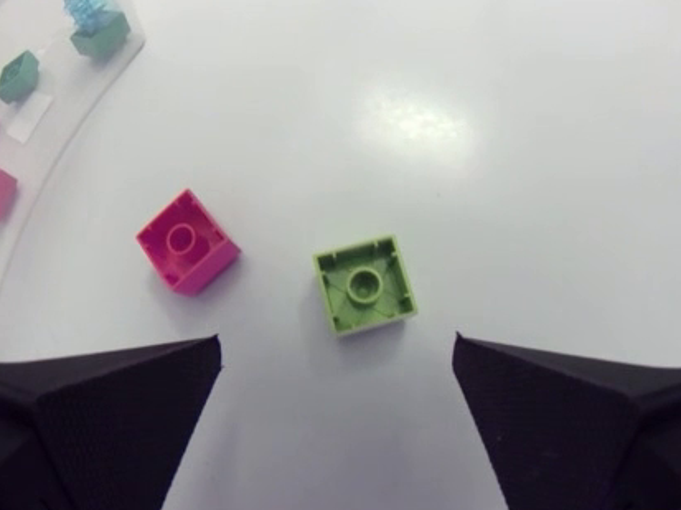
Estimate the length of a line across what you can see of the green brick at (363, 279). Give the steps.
Real span ≈ 3.2 cm
Edge pixels: (355, 244), (375, 326)
Span in pixels = √((375 - 355)² + (326 - 244)²) = 84 px
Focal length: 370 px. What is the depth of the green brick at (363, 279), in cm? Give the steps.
Distance from the camera = focal length × real span / span in pixels = 370 × 3.2 / 84 = 14.1 cm
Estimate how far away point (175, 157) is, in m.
0.18
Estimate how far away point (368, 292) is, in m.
0.14
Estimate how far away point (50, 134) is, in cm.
18.7
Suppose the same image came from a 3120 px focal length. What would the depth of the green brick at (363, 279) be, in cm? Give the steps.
Distance from the camera = focal length × real span / span in pixels = 3120 × 3.2 / 84 = 118.9 cm
